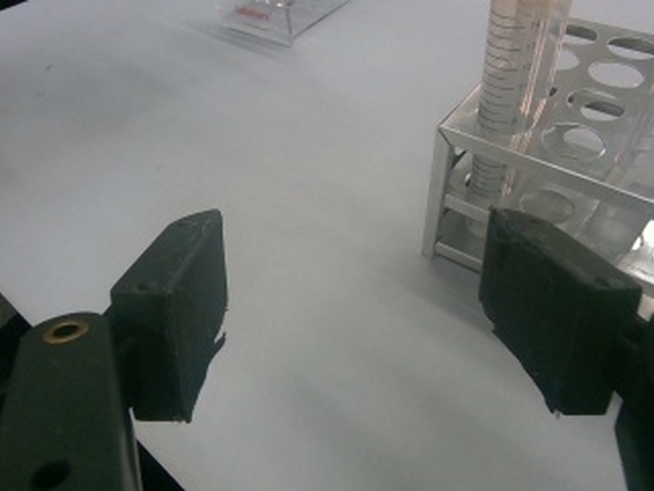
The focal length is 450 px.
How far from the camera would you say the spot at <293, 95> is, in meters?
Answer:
0.307 meters
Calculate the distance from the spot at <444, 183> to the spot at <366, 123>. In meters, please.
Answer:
0.122 meters
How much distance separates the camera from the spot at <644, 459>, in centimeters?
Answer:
6.4 centimeters
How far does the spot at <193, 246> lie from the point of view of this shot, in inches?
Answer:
3.3 inches
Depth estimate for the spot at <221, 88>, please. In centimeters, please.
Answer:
31.9 centimeters
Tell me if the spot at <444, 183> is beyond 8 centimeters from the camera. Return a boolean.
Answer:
true
